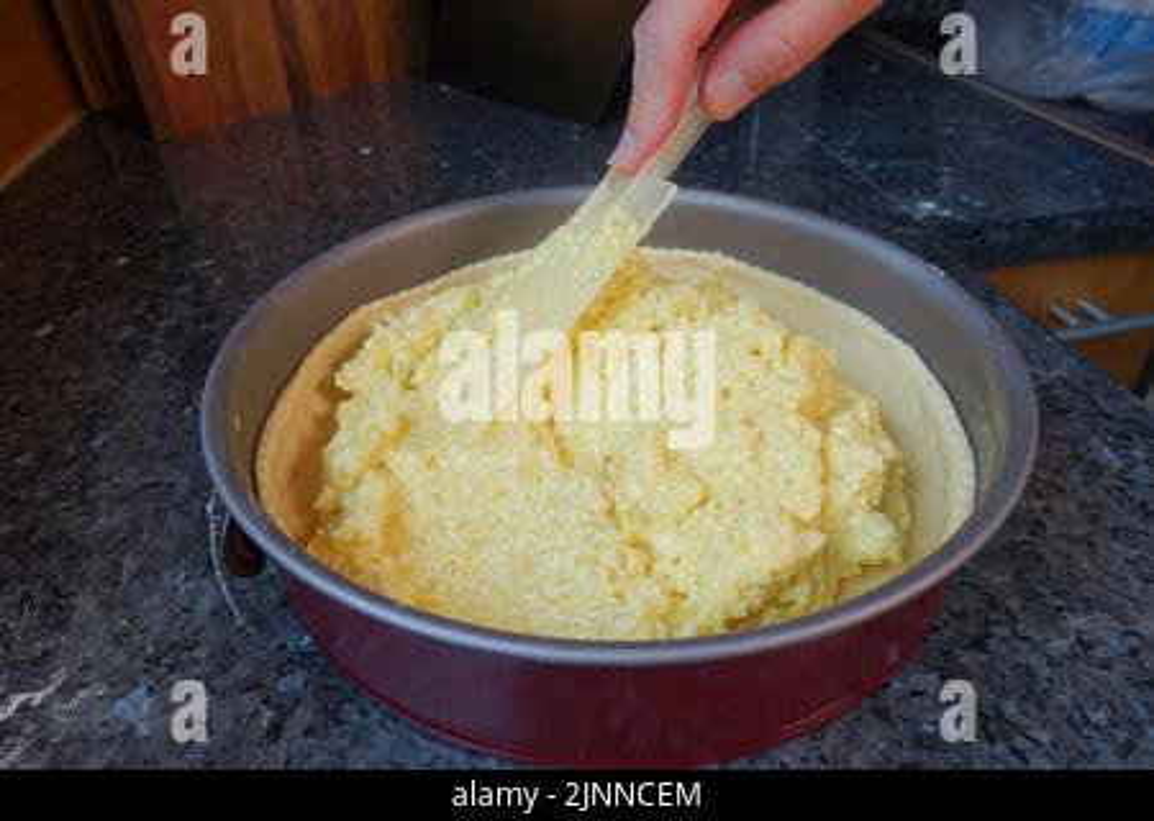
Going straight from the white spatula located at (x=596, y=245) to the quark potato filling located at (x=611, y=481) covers 8.1 cm.
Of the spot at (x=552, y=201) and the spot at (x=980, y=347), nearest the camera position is the spot at (x=980, y=347).
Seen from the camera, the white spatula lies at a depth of 48.0 cm.
